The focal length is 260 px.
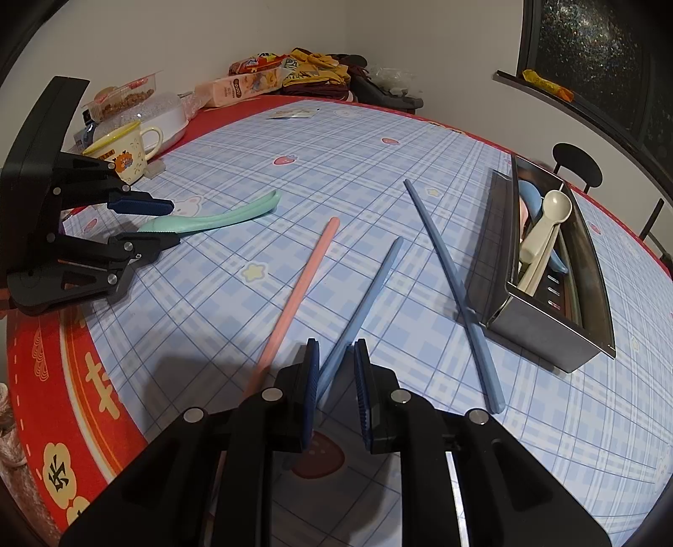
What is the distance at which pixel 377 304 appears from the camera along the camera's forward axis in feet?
0.503

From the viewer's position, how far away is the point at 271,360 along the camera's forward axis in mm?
128

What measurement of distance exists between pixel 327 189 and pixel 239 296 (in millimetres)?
137

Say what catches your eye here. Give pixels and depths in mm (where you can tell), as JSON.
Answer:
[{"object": "pink chopstick", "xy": [303, 278], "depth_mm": 162}, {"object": "short blue chopstick", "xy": [369, 290], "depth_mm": 160}, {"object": "long blue chopstick", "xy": [454, 277], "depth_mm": 162}, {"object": "cream spoon", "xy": [546, 227], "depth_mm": 169}, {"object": "steel utensil holder", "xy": [546, 333], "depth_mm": 111}, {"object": "yellow-rimmed mug", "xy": [122, 146]}]

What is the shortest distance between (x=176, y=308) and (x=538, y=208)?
0.342 metres

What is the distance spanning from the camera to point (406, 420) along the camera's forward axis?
64 mm

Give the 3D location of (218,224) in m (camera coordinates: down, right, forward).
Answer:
(-0.046, -0.097, 0.196)

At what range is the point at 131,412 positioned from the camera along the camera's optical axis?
99mm

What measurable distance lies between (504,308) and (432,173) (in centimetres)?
20.4

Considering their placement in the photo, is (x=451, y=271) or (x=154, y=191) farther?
(x=154, y=191)

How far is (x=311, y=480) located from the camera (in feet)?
0.295

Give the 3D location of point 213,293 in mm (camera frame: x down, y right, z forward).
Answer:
(9, -80, 157)

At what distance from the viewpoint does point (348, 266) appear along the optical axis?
17.2 cm

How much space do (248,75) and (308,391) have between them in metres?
0.828

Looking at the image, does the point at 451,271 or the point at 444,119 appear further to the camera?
the point at 444,119

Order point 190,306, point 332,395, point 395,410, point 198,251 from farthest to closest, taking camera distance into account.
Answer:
point 198,251, point 190,306, point 332,395, point 395,410

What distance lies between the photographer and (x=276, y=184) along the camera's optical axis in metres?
0.244

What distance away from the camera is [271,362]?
127 mm
